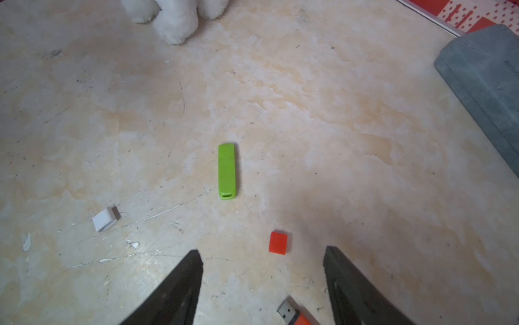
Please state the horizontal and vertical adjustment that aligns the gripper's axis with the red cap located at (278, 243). Right 2 cm and down 6 cm.
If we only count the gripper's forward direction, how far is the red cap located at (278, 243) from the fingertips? Approximately 6 cm.
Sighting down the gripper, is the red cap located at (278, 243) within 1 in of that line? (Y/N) N.
